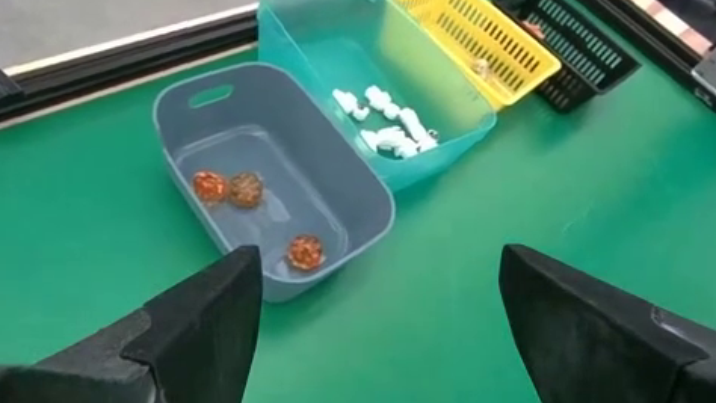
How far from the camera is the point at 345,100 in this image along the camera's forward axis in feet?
1.402

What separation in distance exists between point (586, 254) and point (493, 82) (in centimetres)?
19.9

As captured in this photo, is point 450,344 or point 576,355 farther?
point 450,344

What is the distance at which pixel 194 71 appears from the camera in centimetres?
39.6

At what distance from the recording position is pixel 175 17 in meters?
1.479

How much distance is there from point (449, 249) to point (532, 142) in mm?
181

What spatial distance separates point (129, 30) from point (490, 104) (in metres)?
1.320

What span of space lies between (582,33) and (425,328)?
0.432m

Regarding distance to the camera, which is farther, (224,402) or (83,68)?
(83,68)

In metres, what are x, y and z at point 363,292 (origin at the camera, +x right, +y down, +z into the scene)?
(0.003, 0.063, 0.347)

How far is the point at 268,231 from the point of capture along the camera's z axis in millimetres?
340

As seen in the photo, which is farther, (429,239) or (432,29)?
(432,29)

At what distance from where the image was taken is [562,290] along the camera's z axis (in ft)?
0.274

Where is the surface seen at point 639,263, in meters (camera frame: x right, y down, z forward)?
(0.258, 0.056, 0.459)

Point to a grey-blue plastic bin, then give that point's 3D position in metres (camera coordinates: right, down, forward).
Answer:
(272,180), at (-0.064, -0.016, 0.361)

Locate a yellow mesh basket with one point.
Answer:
(476, 36)

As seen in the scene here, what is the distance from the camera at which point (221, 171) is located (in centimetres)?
35.0

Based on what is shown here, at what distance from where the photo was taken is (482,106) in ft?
1.339

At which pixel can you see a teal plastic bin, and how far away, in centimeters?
[369,59], 47.5 centimeters

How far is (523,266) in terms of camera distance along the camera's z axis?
0.319 ft
